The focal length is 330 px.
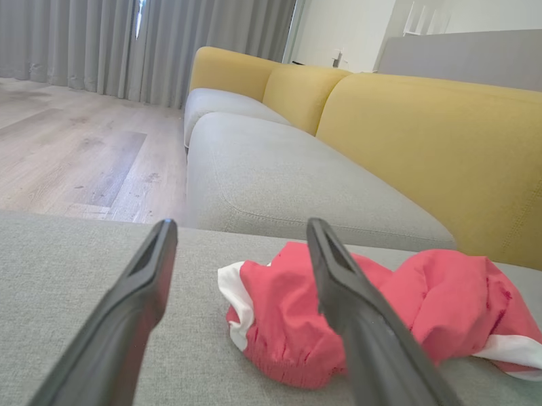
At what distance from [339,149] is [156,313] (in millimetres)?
1408

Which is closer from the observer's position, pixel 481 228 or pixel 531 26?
pixel 481 228

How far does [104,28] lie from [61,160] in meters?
2.234

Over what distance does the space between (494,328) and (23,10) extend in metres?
3.945

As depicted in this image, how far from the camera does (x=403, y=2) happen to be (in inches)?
68.45

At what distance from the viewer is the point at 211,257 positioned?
13.52 inches

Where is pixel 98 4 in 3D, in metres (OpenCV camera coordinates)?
(-1.609, -1.860, 2.902)

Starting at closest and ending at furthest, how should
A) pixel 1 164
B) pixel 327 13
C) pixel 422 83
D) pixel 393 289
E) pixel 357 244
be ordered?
1. pixel 393 289
2. pixel 357 244
3. pixel 422 83
4. pixel 1 164
5. pixel 327 13

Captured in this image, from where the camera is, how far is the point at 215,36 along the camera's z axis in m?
3.261

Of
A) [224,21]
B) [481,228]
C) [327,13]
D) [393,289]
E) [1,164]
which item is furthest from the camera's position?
[224,21]

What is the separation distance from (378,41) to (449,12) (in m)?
0.355

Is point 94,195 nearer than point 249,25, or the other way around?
point 94,195

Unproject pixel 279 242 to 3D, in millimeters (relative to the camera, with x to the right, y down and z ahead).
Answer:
(10, 51, 430)

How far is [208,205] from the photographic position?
66.8 centimetres

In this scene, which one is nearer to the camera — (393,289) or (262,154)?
(393,289)

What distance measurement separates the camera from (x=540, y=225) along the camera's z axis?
707 mm

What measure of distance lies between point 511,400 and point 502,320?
0.195 feet

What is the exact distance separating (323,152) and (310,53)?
196.5 centimetres

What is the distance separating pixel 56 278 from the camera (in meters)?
0.252

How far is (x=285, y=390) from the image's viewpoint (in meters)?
0.215

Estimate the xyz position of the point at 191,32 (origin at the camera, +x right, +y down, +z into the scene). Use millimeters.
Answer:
(-784, -1683, 3193)

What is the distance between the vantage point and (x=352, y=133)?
1357mm

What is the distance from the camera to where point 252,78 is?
266.4 centimetres
